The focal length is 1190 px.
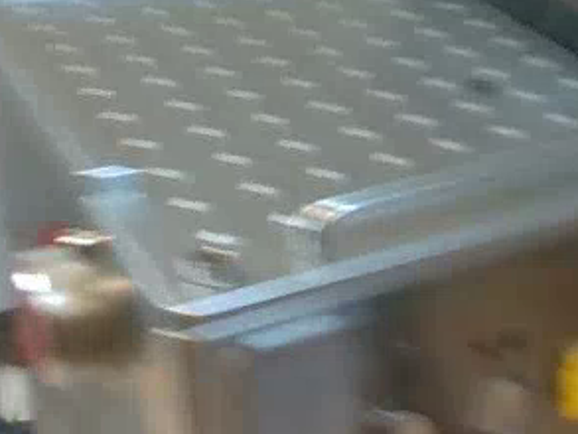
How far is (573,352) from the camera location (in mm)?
324

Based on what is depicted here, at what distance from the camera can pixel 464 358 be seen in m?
0.30

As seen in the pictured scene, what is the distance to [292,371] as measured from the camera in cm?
27.5

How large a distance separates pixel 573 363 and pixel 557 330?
0.052ft

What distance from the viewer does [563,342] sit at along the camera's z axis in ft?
1.05

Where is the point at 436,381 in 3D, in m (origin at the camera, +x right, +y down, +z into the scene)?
(0.037, 0.042, 0.302)

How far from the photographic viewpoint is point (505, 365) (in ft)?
1.03

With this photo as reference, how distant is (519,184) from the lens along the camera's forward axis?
296 millimetres

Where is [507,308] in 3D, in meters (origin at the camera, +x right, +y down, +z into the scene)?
(0.056, 0.024, 0.303)

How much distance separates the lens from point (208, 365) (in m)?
0.26

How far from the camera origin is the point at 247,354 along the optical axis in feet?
0.87

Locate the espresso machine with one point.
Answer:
(338, 111)
